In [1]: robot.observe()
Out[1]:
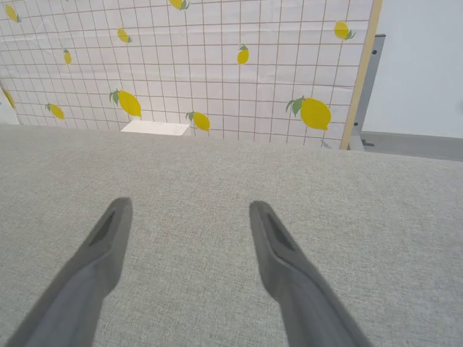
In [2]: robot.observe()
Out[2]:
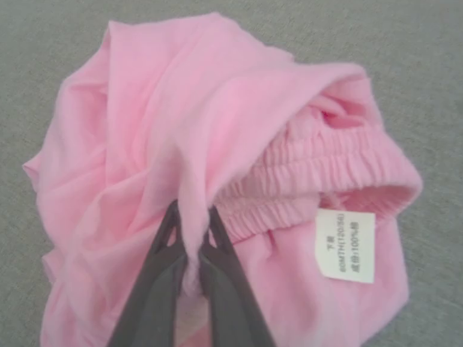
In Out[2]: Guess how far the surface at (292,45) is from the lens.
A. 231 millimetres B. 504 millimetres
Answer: A
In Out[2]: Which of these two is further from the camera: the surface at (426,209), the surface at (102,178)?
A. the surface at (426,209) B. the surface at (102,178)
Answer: A
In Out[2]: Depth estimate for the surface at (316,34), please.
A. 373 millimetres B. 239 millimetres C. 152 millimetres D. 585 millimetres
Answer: B
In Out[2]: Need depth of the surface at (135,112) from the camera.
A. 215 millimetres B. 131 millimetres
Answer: B
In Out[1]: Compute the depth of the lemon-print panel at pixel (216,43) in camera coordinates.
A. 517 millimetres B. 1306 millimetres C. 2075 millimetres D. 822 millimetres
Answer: D
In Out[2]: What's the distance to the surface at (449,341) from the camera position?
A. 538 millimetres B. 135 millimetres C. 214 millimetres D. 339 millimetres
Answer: B
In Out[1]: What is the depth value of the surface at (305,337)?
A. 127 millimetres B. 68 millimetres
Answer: B
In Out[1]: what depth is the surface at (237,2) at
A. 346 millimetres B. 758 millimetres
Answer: B
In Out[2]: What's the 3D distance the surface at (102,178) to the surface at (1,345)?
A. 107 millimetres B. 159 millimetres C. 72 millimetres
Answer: A
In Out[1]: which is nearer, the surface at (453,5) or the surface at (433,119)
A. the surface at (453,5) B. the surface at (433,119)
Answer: A
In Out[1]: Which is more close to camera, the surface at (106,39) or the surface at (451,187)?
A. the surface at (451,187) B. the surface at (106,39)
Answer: A
